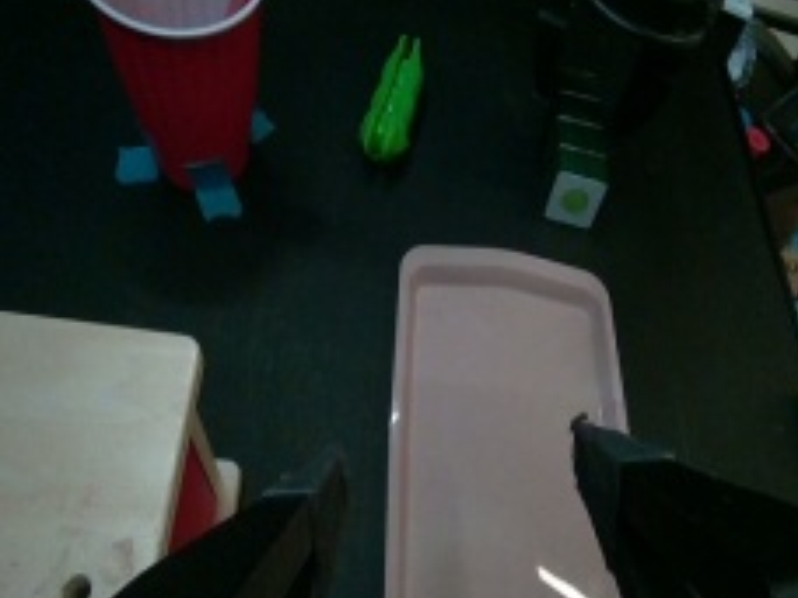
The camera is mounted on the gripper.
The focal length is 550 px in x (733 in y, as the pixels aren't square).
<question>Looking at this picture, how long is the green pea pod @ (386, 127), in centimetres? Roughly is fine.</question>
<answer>9 centimetres</answer>
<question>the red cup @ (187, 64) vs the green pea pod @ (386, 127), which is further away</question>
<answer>the green pea pod</answer>
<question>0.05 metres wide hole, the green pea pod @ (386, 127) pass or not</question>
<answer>yes</answer>
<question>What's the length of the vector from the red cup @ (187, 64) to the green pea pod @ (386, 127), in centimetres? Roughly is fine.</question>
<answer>14 centimetres</answer>
